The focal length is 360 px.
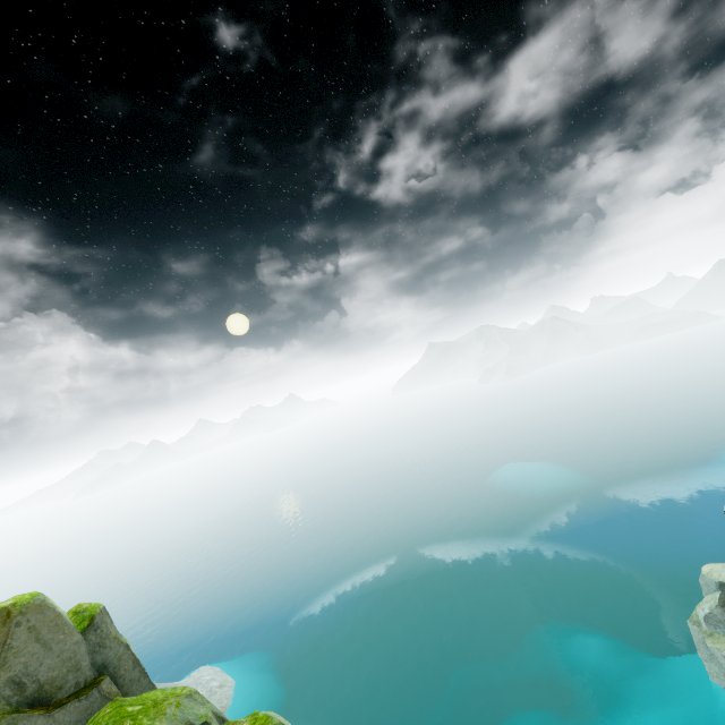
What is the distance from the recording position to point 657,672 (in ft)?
119

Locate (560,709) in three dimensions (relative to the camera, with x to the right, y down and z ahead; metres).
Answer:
(20.42, 35.86, 37.44)

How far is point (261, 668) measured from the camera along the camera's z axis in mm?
54562

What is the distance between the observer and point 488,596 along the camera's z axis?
6378 cm

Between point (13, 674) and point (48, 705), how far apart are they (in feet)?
3.76

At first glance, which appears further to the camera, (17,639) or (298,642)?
(298,642)

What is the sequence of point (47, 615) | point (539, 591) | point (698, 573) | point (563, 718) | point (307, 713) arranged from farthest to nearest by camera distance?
point (539, 591) > point (698, 573) > point (307, 713) > point (563, 718) > point (47, 615)

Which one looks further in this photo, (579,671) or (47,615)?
(579,671)

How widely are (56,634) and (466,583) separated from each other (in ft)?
240

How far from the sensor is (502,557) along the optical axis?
73.4m

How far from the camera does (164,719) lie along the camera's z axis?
8.59 meters

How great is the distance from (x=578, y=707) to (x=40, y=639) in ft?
162

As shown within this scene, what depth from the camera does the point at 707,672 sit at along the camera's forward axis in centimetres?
3206

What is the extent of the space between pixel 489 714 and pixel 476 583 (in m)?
29.1

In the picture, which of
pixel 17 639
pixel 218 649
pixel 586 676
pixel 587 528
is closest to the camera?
pixel 17 639

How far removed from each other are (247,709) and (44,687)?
171 ft

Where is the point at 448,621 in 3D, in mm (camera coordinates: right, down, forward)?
(14407, 43602, 61062)

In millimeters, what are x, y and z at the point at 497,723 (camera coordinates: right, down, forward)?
(14132, 37666, 37844)

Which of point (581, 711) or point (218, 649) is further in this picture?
point (218, 649)

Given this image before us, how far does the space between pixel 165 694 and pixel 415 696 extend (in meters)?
55.5

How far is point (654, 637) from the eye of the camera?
46.0 metres

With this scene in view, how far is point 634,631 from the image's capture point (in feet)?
153

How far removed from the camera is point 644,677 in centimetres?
3631
